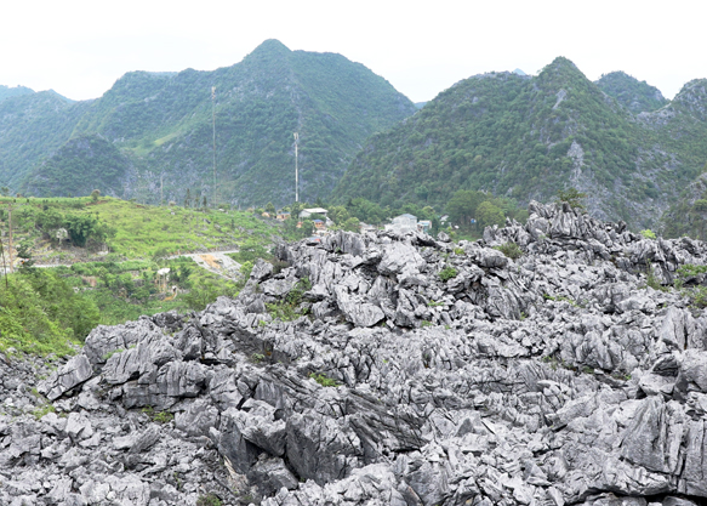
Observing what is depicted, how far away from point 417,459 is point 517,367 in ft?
27.3

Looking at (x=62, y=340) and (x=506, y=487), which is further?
(x=62, y=340)

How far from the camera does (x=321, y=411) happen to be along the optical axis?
20.0 metres

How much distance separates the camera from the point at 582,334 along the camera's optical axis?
27.7 meters

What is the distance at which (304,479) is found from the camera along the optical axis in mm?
18488

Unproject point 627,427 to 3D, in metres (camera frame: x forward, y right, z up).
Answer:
(19.04, 7.04, -4.65)

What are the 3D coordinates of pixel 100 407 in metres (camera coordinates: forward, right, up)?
(20.44, -8.90, -5.38)

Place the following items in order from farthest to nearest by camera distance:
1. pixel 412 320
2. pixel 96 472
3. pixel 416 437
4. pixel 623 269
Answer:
1. pixel 623 269
2. pixel 412 320
3. pixel 416 437
4. pixel 96 472

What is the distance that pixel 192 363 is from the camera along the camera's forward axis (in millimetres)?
21320

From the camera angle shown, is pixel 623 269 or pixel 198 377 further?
pixel 623 269

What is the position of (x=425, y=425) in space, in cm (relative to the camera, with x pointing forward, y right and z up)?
(2153, 203, -557)

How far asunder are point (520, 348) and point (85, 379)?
16.9m

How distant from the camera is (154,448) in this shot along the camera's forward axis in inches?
717

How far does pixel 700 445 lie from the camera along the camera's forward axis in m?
18.2

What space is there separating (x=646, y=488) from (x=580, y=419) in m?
2.81

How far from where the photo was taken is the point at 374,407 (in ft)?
70.9

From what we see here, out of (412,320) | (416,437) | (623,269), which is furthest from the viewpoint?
(623,269)

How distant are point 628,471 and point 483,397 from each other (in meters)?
6.17

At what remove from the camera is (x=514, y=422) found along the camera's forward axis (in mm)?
21822

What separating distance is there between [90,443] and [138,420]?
2081 mm

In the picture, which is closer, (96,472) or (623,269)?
(96,472)

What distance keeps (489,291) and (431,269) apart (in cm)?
288

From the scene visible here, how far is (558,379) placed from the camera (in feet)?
82.1
